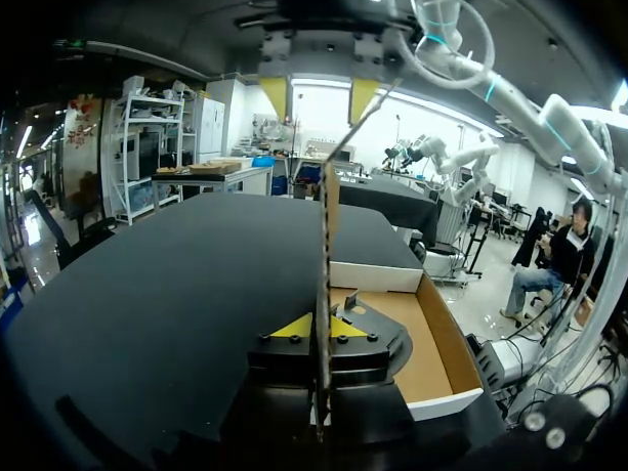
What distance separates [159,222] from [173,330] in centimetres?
38.8

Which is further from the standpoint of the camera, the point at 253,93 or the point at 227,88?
the point at 253,93

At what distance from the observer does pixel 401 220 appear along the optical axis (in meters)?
1.185

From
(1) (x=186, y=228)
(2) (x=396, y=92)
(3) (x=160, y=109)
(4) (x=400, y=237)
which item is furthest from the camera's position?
(2) (x=396, y=92)

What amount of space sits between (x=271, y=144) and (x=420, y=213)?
4164mm

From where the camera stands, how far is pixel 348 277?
305 millimetres

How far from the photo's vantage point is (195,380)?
0.457 ft

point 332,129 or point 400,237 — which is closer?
point 400,237

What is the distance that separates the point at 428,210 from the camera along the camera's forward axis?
1.149 meters

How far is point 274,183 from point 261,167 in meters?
2.342

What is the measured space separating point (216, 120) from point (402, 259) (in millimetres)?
4413

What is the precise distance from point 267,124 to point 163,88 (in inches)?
99.96

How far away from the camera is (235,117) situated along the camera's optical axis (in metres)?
3.998

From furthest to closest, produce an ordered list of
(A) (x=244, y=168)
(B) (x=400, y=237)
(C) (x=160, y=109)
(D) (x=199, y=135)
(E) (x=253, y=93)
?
(E) (x=253, y=93), (D) (x=199, y=135), (C) (x=160, y=109), (A) (x=244, y=168), (B) (x=400, y=237)

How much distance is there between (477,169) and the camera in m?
1.263

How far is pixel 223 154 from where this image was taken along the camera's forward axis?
4029 millimetres

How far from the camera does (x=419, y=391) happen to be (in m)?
0.146

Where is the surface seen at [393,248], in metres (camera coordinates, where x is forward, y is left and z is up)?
(0.450, -0.175, -0.028)

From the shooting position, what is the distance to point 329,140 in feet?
14.362

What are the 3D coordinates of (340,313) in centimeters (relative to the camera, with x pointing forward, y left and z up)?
(24.5, -3.2, -9.4)

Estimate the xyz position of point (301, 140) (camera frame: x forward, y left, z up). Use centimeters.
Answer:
(442.3, 27.5, 208.6)

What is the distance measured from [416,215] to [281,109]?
3.938 feet

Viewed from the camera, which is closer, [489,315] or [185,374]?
[185,374]
